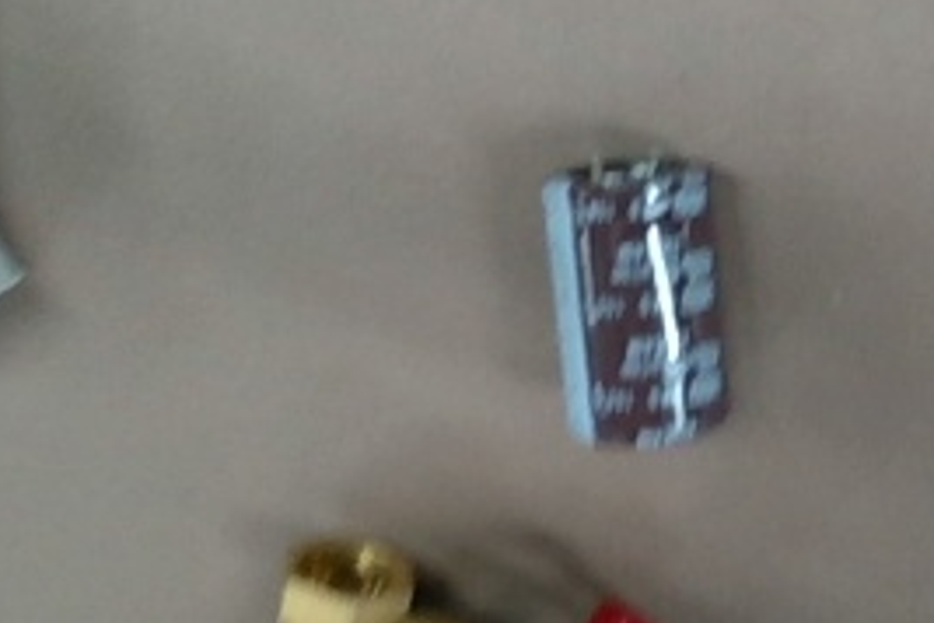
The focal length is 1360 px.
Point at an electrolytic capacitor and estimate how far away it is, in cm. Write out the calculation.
Location: (627, 225)
Edge pixels: (628, 167), (651, 446)
Apparent size = sqrt((651 - 628)^2 + (446 - 167)^2) = 280 px
True size ≈ 4.8 cm
Distance = focal length * true size / apparent size = 1360 * 4.8 / 280 = 23.3 cm
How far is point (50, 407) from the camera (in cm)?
26.6
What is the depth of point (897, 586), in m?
0.267
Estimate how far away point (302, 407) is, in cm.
26.4
